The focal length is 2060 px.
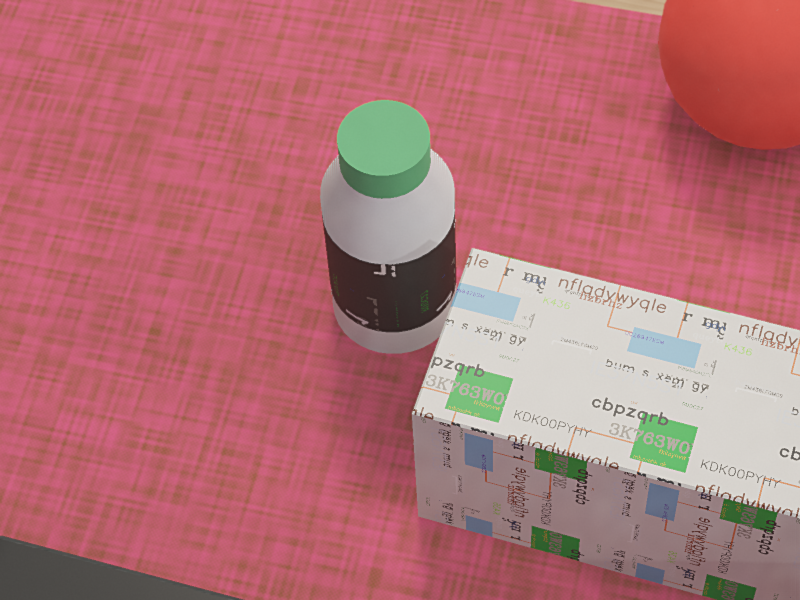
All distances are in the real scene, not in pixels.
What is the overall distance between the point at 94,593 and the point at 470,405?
0.146 meters

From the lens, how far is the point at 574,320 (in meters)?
0.653

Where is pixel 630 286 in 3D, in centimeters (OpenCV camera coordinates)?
(8.4, -0.5, 74.7)

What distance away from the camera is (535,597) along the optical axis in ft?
2.246

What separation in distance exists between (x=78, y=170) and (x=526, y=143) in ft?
0.559

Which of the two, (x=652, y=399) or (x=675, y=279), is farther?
(x=675, y=279)

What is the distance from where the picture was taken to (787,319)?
2.418 feet

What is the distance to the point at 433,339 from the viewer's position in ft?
2.416

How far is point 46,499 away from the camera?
710 millimetres

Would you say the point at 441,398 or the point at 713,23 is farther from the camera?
the point at 713,23

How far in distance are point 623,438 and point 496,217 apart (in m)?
0.156

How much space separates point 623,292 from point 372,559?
12.6cm

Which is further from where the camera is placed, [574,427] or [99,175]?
[99,175]

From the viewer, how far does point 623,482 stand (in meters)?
0.632

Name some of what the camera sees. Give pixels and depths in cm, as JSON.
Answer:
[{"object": "bottle", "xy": [389, 229], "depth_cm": 67.2}]

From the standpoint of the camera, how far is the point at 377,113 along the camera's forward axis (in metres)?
0.667

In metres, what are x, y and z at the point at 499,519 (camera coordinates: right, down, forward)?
(0.033, 0.073, 0.682)

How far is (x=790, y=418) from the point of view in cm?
63.2
